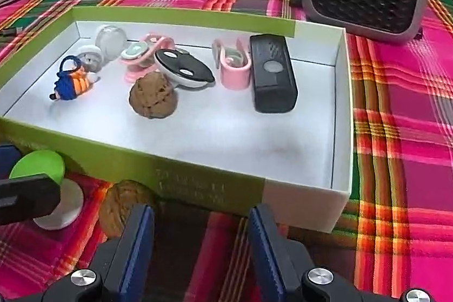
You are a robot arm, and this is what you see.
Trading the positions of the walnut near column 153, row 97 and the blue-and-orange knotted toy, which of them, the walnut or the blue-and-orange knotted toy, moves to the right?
the blue-and-orange knotted toy
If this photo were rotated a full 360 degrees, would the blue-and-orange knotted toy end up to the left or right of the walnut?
left
